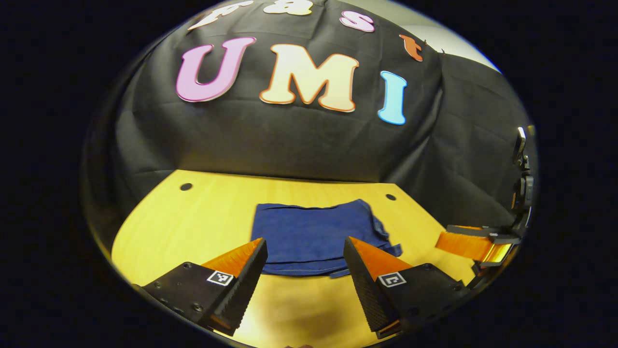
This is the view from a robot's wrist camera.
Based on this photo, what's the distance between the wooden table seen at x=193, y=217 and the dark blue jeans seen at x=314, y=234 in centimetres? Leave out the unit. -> 31.9
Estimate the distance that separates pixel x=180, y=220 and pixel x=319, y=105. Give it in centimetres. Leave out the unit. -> 58.8
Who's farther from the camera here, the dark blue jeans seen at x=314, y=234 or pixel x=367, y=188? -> pixel x=367, y=188
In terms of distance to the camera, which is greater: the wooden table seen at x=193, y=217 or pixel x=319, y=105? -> pixel x=319, y=105
